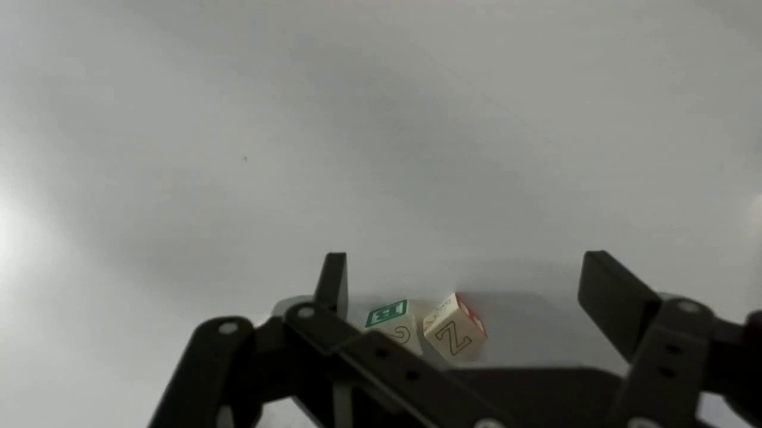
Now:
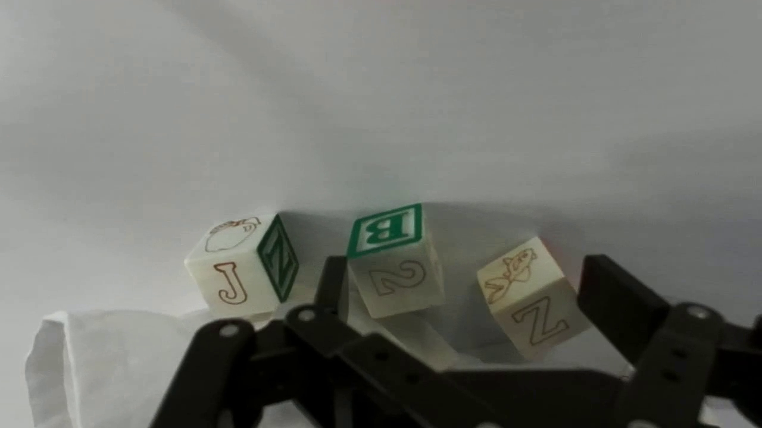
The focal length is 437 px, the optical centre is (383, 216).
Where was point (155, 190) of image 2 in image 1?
[239, 289]
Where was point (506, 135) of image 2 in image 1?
[433, 245]
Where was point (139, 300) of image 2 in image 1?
hidden
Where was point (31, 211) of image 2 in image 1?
[163, 308]
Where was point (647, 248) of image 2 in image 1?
[529, 308]
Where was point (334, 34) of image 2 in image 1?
[340, 200]
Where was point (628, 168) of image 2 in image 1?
[503, 259]
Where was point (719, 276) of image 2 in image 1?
[579, 325]
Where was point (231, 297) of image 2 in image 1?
hidden
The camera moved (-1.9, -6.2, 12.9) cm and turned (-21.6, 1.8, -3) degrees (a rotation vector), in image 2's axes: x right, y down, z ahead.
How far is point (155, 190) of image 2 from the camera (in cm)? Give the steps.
Match in image 1: (239, 289)
Lens distortion: small
Without the rotation = (239, 289) rotated by (21.6, -1.8, 3) degrees = (222, 114)
Parallax in y = 114 − 190 = -76 px
Pixels from centre = 114 − 216 = -102 px
Depth = (focal length × move down − pixels from centre × move ahead) / parallax = (437 × (-6.2) − (-102) × 12.9) / (-76) = (-2709.4 − (-1315.8)) / (-76) = -1393.6 / (-76) = 18.3 cm
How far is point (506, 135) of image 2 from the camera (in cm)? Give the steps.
Match in image 1: (433, 245)
Lens distortion: small
Without the rotation = (433, 245) rotated by (21.6, -1.8, 3) degrees = (424, 78)
Parallax in x = 424 − 506 = -82 px
Pixels from centre = 424 − 383 = 41 px
Depth = (focal length × move right − pixels from centre × move ahead) / parallax = (437 × (-1.9) − 41 × 12.9) / (-82) = (-830.3 − 528.9) / (-82) = -1359.2 / (-82) = 16.6 cm
